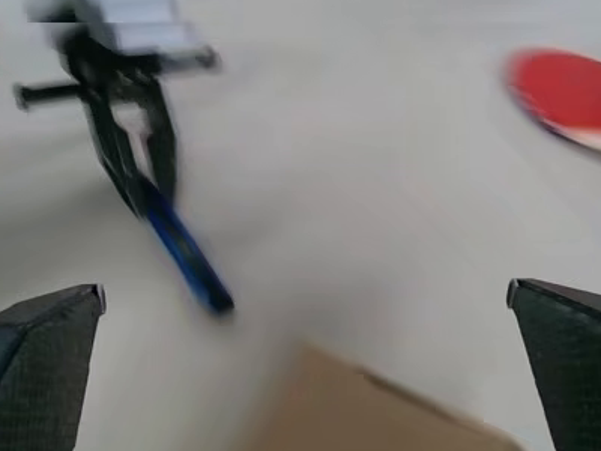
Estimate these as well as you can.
What's the z-distance of the spot at <120, 164> from the camera? No need to be exact. Reply in plain English.
0.30 m or so.

Check whether the distance from the camera to the spot at <185, 223> is below 0.2 m.
no

Tell me the distance from the camera to the spot at <529, 152>. No need to be exact. Reply in plain English.
The spot at <529, 152> sits about 0.44 m away.

distance from camera to the spot at <140, 143>? No need to be exact. Reply in plain English.
0.35 m, roughly.

The spot at <559, 402> or the spot at <600, 155>: which one is nearer the camera? Reply in plain English.
The spot at <559, 402> is closer.

Can you measure the spot at <185, 223> to the spot at <120, 164>? No need to be exact. Reply in plain English.
About 0.05 m apart.

I need to know: is the spot at <571, 328> over 0.13 m from the camera?
no

